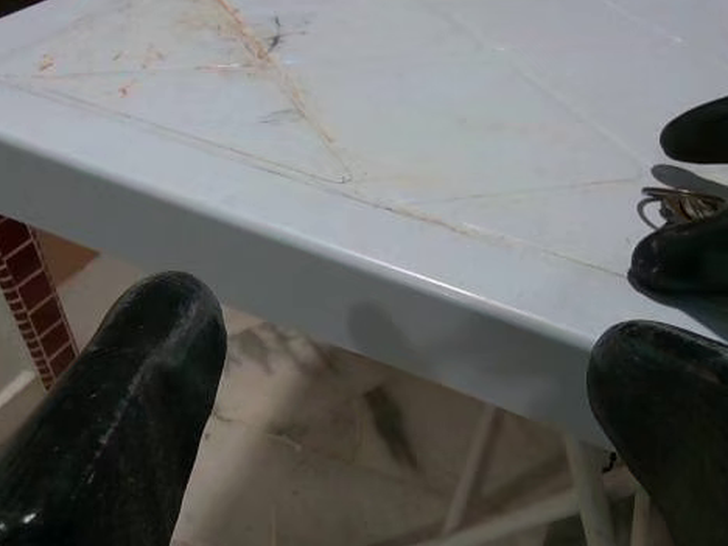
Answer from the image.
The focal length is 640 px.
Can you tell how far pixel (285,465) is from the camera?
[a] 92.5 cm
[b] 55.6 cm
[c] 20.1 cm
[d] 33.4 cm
a
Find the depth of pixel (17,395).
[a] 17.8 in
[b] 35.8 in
b
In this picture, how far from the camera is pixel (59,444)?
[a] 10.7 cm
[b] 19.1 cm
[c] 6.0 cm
c
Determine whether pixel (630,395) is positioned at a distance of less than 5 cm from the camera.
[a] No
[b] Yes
a
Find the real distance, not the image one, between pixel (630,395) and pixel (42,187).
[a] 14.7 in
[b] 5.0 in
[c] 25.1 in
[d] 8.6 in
d
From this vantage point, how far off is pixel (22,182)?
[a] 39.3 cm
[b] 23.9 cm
b
